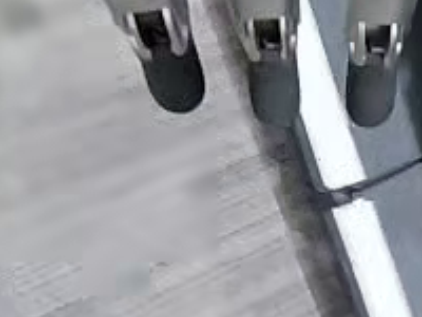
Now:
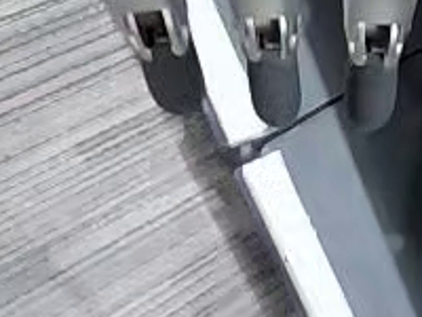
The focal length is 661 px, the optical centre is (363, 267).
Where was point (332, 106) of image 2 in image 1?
[421, 159]
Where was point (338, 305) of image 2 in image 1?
out of view
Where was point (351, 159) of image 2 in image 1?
out of view
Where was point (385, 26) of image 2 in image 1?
on the gripper
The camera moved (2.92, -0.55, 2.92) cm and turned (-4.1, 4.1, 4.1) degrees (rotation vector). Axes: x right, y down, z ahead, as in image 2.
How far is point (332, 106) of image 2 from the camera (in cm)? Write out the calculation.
Same point in image 1: (421, 159)
Lens distortion: small
Corrected for the turn = (421, 159) rotated by (4.1, -4.1, -4.1) degrees = (364, 108)
Shift in x = 364 - 332 = 32 px
Pixels from centre = 364 - 363 = 1 px
Depth = (focal length * move right - pixels from centre * move ahead) / shift = (661 * 2.92 - 1 * 2.92) / 32 = (1930.12 - 2.92) / 32 = 1927.2 / 32 = 60.2 cm
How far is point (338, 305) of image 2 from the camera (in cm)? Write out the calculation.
Same point in image 1: out of view, so can't triangulate
Depth ≈ 62.9 cm
